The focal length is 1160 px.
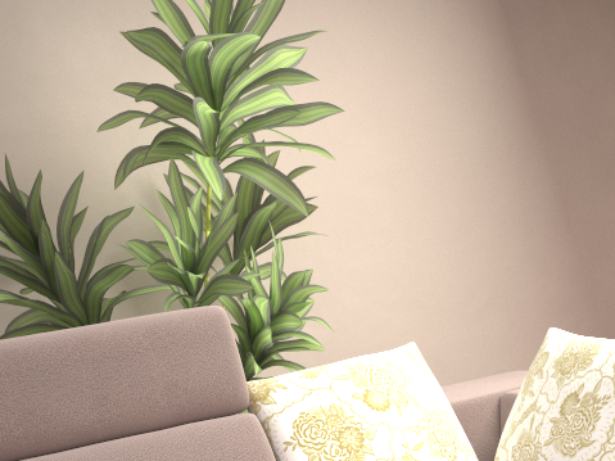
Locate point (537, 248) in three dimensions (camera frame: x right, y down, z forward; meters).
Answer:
(0.85, 0.07, 4.31)

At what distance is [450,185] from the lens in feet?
13.6

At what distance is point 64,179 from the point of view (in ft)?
11.7

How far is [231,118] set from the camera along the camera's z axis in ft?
10.4

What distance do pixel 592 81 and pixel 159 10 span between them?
201 cm

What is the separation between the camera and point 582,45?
4.44 metres

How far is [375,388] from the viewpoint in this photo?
2.81 metres

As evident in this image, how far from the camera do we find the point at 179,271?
2936mm

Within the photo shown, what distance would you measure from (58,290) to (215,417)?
1.92ft

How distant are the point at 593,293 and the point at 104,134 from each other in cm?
194

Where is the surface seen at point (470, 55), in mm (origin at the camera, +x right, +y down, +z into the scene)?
(575, -599, 4216)

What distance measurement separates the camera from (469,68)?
13.8 ft

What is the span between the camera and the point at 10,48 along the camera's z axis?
11.5 feet

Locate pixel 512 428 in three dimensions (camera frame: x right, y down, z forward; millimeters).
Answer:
(493, 471, 2741)

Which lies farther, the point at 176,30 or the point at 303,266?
the point at 303,266

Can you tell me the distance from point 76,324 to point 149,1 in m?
1.08

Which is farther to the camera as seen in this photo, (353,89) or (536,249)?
(536,249)

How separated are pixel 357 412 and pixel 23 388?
0.76 metres

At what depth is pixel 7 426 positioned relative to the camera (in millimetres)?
2504

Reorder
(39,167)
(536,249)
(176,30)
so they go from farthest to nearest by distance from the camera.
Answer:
(536,249), (39,167), (176,30)

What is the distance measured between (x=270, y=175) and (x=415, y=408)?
70 cm

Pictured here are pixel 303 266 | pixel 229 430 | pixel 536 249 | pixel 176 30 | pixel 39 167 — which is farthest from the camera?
pixel 536 249

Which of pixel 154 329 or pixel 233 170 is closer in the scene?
pixel 154 329
